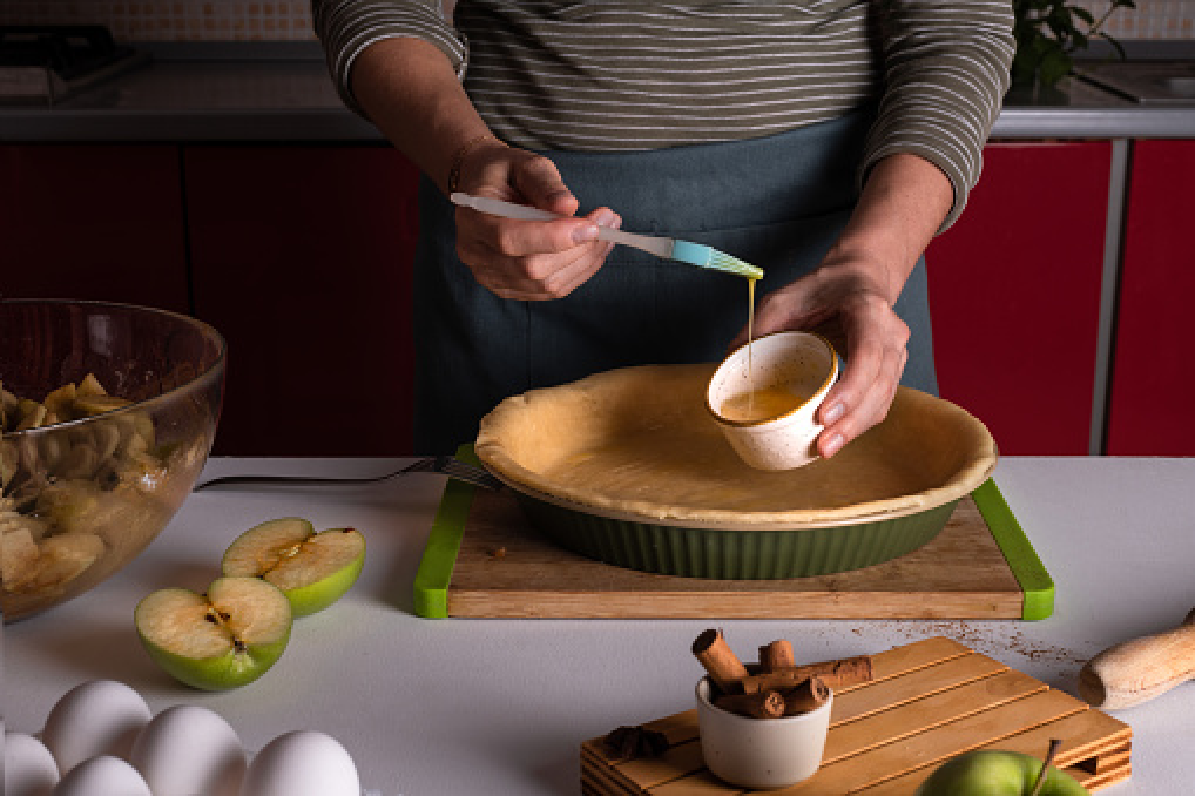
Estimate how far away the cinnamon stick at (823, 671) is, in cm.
70.8
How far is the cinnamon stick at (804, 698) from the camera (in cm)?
66.7
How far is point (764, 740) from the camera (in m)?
0.674
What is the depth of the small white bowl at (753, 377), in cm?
109.8
